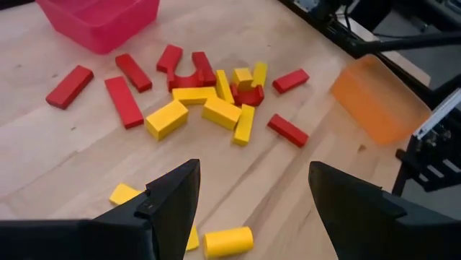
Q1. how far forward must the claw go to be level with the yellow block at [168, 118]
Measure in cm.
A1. approx. 24.1 cm

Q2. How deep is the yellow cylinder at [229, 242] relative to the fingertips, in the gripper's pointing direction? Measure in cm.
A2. approx. 13.3 cm

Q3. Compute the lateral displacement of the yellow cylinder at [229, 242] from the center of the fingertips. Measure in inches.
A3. left: 0.6 in

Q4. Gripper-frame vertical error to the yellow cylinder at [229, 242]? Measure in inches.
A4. down: 6.9 in

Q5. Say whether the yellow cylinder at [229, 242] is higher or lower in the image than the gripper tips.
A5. lower

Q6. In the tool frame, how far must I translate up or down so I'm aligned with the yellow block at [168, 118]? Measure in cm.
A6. down: 4.5 cm

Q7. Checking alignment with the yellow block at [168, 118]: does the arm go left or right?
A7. left

